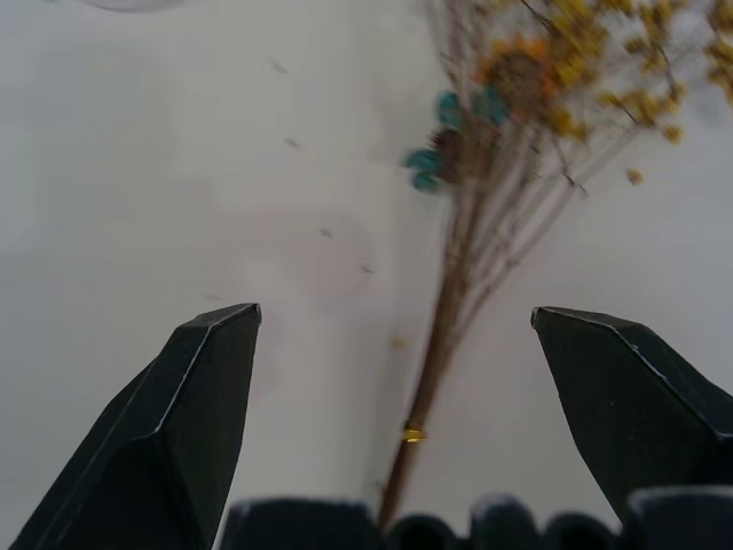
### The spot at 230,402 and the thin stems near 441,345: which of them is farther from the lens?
thin stems near 441,345

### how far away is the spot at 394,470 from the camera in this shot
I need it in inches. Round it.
7

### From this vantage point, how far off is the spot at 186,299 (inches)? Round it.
7

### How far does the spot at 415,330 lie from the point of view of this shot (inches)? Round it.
8

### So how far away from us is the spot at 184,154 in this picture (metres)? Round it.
0.21

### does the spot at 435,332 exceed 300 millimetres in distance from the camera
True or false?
false

